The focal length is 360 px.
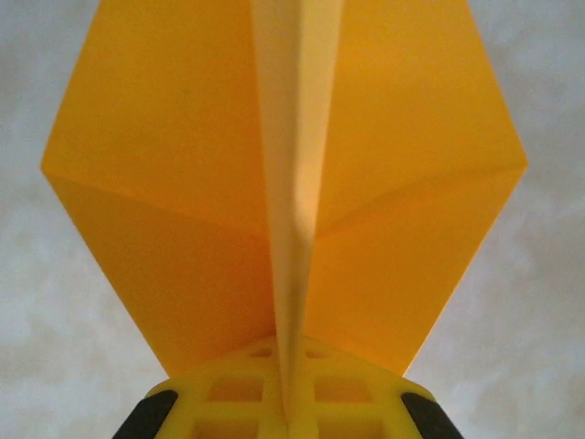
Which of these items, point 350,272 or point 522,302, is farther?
point 522,302

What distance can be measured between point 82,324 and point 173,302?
95mm

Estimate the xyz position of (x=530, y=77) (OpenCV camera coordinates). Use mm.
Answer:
(106, -63, 154)

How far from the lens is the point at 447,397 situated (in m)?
0.158

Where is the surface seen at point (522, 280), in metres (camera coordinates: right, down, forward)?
(0.105, 0.026, 0.158)

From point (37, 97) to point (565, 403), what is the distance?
26.3cm

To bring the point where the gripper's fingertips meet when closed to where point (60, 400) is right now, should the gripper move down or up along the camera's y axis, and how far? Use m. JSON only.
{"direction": "down", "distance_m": 0.040}

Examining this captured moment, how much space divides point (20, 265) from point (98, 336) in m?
0.042

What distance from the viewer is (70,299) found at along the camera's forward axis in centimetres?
14.7

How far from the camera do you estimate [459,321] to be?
0.516ft

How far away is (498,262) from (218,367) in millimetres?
137

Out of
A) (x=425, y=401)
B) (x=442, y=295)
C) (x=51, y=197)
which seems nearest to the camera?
(x=425, y=401)

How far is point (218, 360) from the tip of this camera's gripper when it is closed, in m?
0.024

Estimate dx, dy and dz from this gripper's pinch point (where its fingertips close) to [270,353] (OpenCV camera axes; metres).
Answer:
(-0.005, -0.005, -0.013)

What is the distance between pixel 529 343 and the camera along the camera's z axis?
0.160 m

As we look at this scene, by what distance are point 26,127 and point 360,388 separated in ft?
0.513

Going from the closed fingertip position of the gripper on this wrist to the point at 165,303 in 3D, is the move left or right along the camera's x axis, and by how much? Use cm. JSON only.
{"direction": "left", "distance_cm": 2.7}

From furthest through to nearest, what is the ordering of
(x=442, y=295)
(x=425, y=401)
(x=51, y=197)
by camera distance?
(x=51, y=197), (x=442, y=295), (x=425, y=401)

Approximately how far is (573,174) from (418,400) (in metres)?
0.151

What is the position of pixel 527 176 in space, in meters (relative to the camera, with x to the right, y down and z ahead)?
(0.106, -0.020, 0.156)

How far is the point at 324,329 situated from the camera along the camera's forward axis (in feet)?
0.279

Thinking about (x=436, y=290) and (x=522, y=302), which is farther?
(x=522, y=302)

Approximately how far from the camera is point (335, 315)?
0.083 metres

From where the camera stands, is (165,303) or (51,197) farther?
(51,197)

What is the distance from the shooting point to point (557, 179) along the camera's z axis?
157 millimetres

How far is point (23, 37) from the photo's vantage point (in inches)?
5.56

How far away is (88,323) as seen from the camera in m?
0.148
